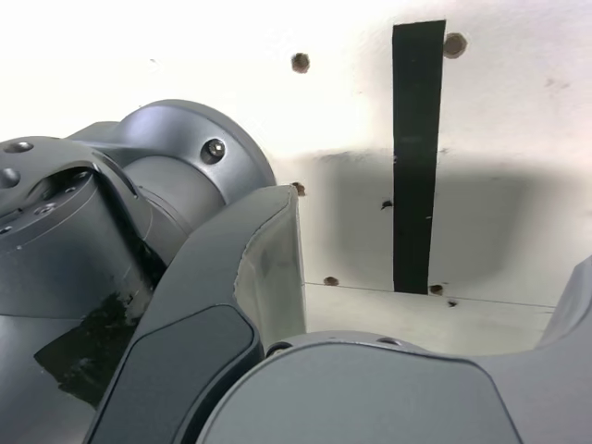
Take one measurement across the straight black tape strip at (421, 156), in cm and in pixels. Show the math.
True size ≈ 2.0 cm
Endpoints: (394, 155), (437, 157)
Size in the image = sqrt((437 - 394)^2 + (157 - 155)^2) = 43 px
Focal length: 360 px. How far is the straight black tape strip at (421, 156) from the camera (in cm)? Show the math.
Distance from the camera = focal length * true size / size in the image = 360 * 2.0 / 43 = 16.7 cm
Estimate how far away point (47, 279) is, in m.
0.11
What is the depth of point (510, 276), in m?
0.20
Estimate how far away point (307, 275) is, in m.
0.24
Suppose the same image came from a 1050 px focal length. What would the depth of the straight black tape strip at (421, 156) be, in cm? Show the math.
Distance from the camera = focal length * true size / size in the image = 1050 * 2.0 / 43 = 48.8 cm
